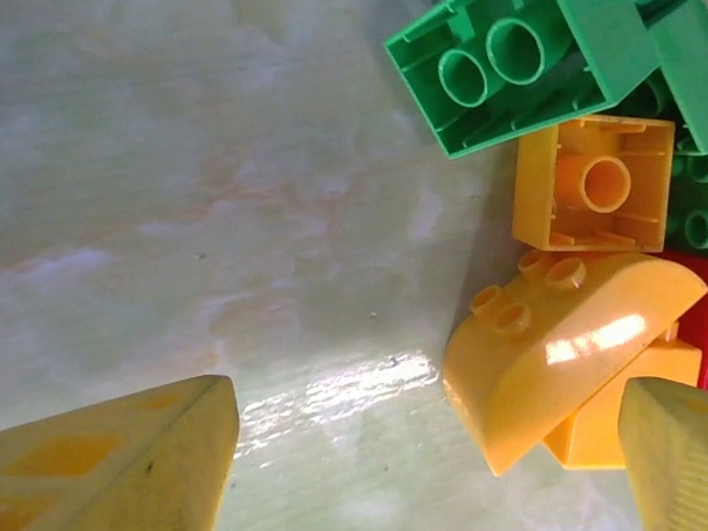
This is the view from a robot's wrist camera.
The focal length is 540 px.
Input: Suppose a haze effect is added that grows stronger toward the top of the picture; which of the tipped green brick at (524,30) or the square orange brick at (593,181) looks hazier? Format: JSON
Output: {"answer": "the tipped green brick"}
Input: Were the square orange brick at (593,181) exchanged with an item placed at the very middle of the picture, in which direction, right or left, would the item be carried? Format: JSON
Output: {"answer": "right"}
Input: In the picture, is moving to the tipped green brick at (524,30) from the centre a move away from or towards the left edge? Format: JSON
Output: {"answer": "away from"}
